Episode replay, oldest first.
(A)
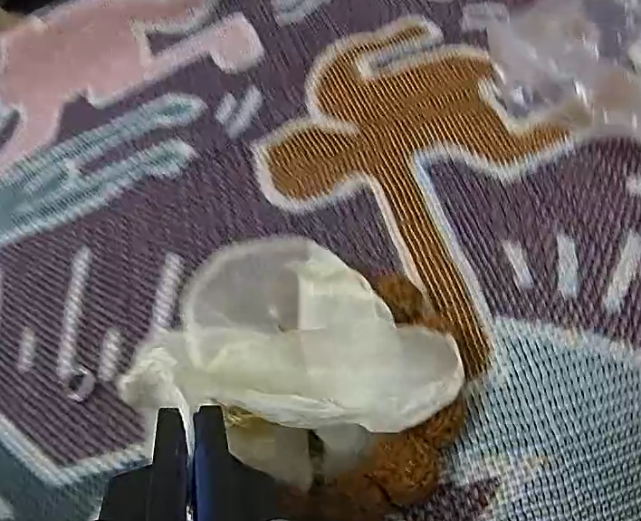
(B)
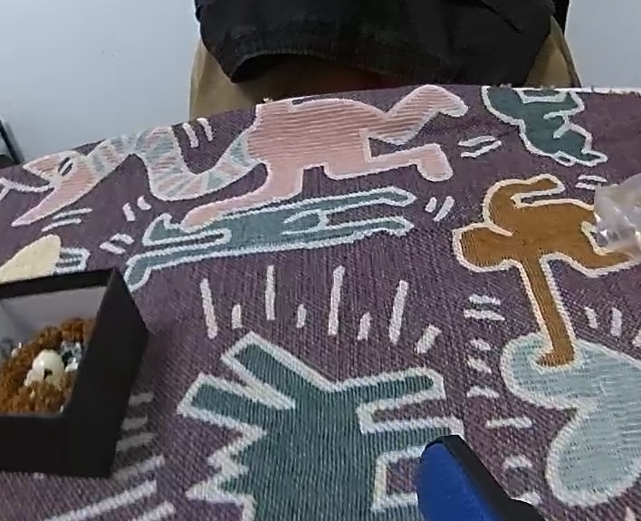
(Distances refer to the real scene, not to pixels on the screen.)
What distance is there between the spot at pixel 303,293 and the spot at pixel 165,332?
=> Around 3.8 in
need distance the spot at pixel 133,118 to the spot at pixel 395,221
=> Around 63.6 in
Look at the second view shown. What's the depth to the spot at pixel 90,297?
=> Around 13.2 in
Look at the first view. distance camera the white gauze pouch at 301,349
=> Around 5.8 in
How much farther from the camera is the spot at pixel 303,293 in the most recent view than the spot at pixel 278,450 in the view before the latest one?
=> 9.2 in
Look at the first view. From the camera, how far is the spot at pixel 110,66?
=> Around 12.6 in
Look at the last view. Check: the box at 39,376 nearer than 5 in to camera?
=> No
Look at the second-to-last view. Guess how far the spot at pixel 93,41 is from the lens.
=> Around 12.7 in
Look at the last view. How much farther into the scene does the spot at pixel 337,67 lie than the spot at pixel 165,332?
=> Around 13.1 in
